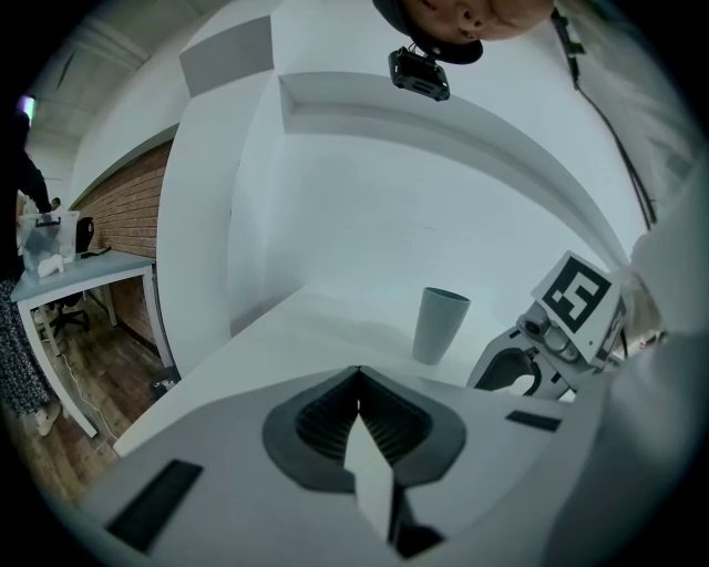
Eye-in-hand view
Prompt: depth from camera for the cup at x=441, y=325
Round it.
Response: Its depth is about 23 cm.

Prompt: Who's closer to the camera, point x=264, y=268 or point x=462, y=308?
Response: I'd say point x=462, y=308.

Prompt: Need depth of point x=330, y=199 from the camera. Round it.
Response: The camera is 51 cm from point x=330, y=199.

Prompt: Range to point x=438, y=352? Round it.
Response: Roughly 24 cm.

Prompt: When you look at this picture and think about how far things are from the camera, which would you say is nearer, point x=422, y=301 or point x=257, y=177?
Response: Point x=422, y=301.

